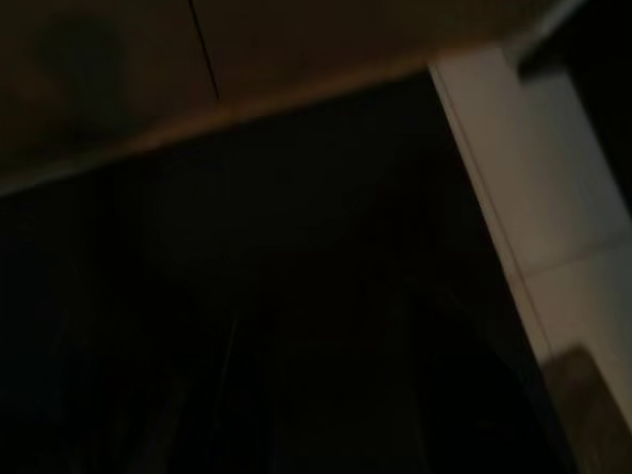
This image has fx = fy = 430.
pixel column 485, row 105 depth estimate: 0.818m.
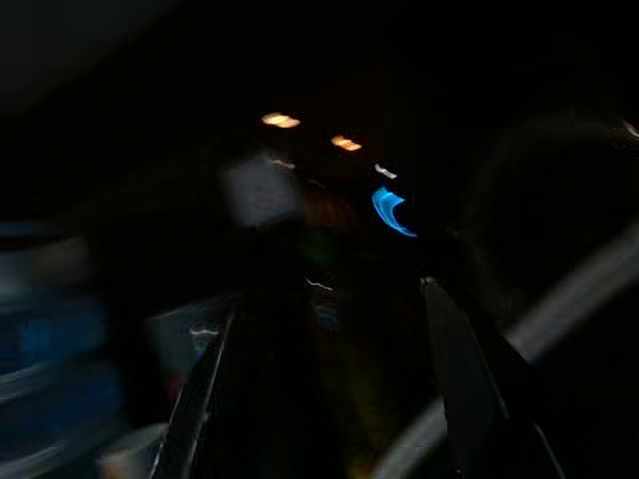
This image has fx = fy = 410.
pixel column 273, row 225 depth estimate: 0.513m.
